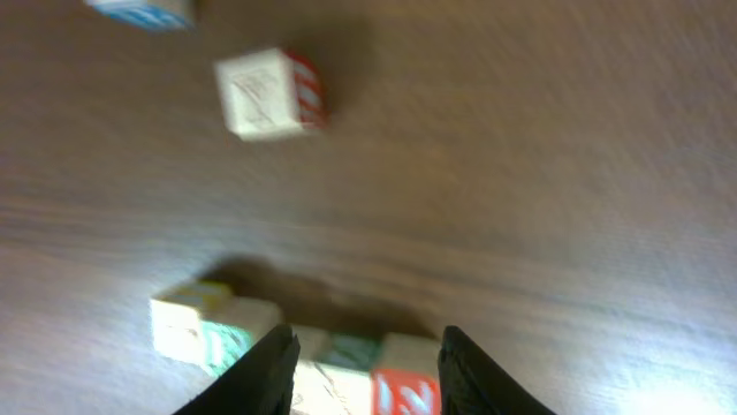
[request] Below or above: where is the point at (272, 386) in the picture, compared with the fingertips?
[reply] The point at (272, 386) appears below the fingertips in the picture.
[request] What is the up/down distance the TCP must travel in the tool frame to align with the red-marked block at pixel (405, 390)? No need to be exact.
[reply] Moving 3 in down aligns it.
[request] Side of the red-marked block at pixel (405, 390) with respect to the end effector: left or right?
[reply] My answer: right.
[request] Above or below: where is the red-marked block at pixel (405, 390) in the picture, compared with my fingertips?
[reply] In the picture, the red-marked block at pixel (405, 390) is below the fingertips.
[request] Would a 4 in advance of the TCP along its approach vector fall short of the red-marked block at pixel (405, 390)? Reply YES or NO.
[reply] NO
